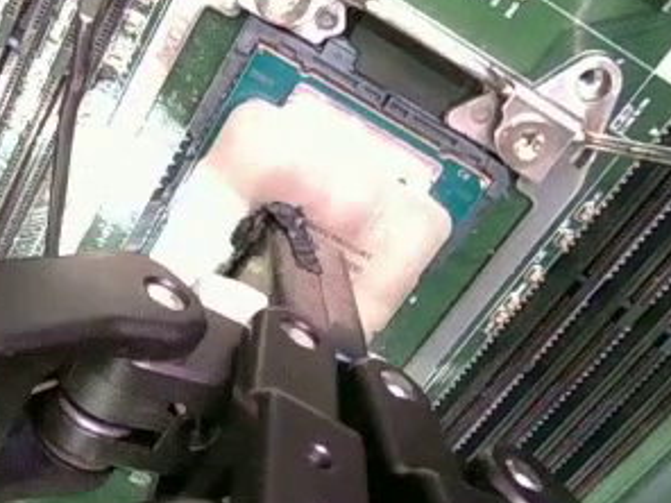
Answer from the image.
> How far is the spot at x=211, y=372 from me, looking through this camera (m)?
0.114
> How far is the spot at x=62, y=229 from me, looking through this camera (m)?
0.162
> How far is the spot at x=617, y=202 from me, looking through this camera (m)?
0.165
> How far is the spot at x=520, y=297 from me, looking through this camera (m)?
0.173
